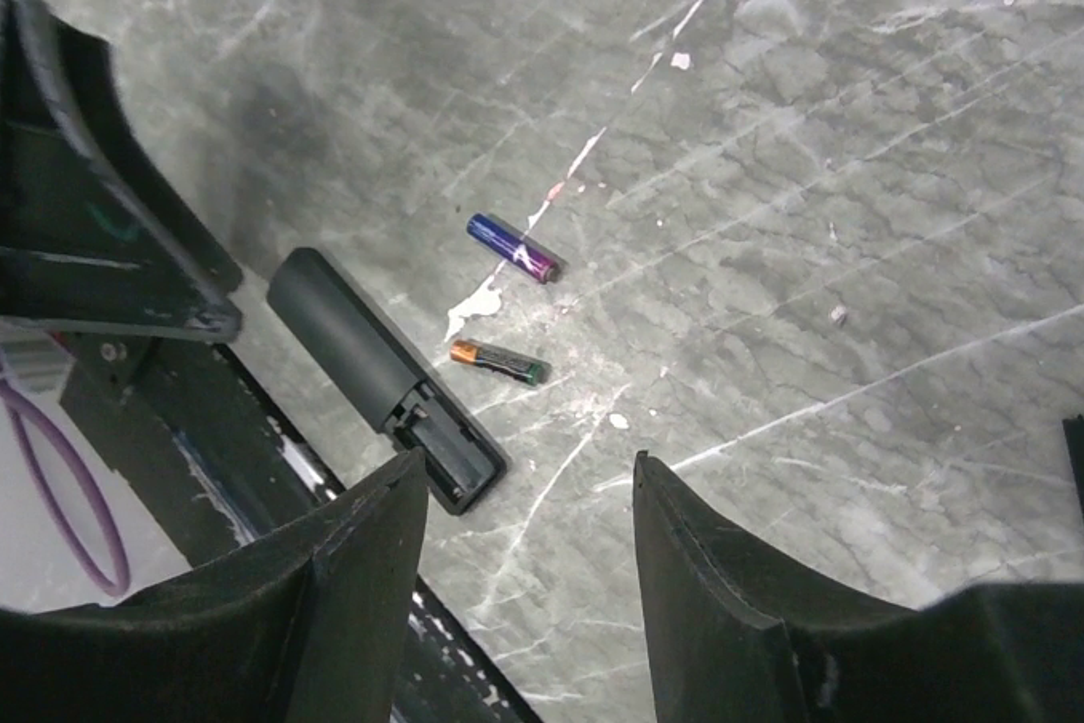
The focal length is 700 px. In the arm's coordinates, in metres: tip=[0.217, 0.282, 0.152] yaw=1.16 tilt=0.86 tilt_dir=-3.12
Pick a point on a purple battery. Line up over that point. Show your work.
Purple battery: pixel (528, 256)
Where the gripper would land: (695, 390)
Gap right in the picture ≈ -0.069 m
Gap up in the picture ≈ 0.054 m
Picture right, in the arm's axes = (cos(yaw), sin(yaw)) = (cos(1.16), sin(1.16)) = (0.399, 0.917)
Picture up, in the arm's axes = (-sin(yaw), cos(yaw)) = (-0.917, 0.399)
Move = gap right × picture right + gap up × picture up = -0.069 × (0.399, 0.917) + 0.054 × (-0.917, 0.399) = (-0.077, -0.042) m
Target = tip + move = (0.217, 0.282) + (-0.077, -0.042) = (0.140, 0.240) m
Length of the move = √((-0.077)² + (-0.042)²) = 0.088 m
Lined up before the move (within 0.02 m)? 0.088 ≥ 0.02, so no
